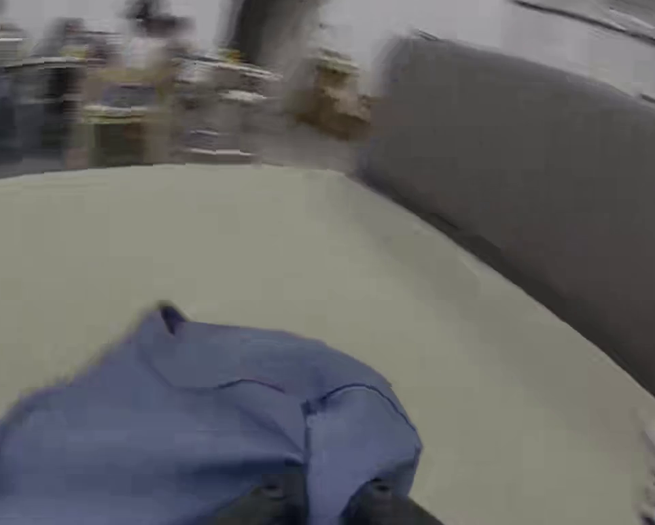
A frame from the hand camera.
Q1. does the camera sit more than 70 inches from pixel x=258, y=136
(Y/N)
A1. Y

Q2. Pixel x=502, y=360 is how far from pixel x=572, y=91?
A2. 22.1 inches

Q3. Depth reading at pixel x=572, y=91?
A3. 25.4 inches

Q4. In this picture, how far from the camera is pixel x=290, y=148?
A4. 157.5 inches

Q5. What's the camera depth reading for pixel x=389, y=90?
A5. 41.7 inches

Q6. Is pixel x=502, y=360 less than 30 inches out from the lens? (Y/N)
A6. Y

